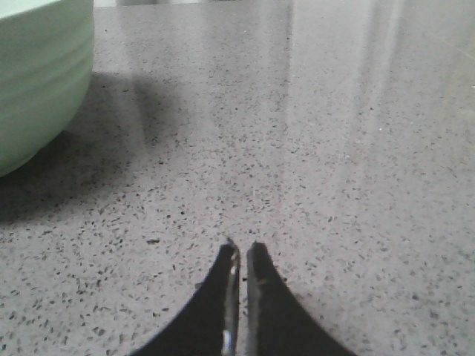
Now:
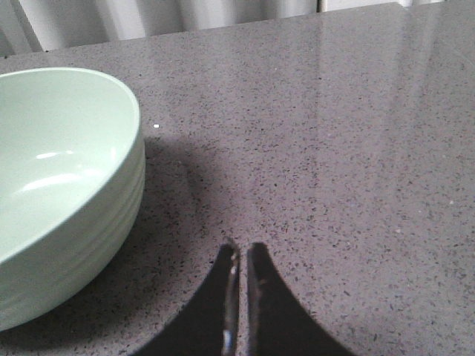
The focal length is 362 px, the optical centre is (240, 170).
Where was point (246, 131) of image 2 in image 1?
[211, 72]
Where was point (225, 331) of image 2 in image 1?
on the gripper
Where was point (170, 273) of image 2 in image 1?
[113, 171]
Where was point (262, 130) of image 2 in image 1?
[227, 71]
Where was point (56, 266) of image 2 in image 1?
out of view
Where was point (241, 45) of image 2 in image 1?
[212, 15]
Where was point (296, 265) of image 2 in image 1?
[252, 166]
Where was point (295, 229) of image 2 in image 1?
[254, 140]
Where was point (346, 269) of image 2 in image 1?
[304, 169]
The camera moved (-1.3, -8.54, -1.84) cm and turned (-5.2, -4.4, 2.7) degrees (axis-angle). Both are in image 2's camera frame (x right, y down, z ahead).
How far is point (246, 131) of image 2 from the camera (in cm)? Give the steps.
Match in image 1: (211, 72)
Lens distortion: small
Corrected for the turn = (211, 72) rotated by (5.2, 4.4, -2.7) degrees = (233, 37)
Shift in y = 37 - 131 = -94 px
Pixels from centre = 37 - 170 = -133 px
Depth = (focal length · move down - pixels from centre · move ahead) / shift = (362 · (-8.54) - (-133) · (-1.84)) / (-94) = (-3091.48 - 244.72) / (-94) = -3336.2 / (-94) = 35.5 cm
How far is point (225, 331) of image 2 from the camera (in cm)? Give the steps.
Match in image 1: it moves with the camera, so can't triangulate
Depth by eye ≈ 7.1 cm
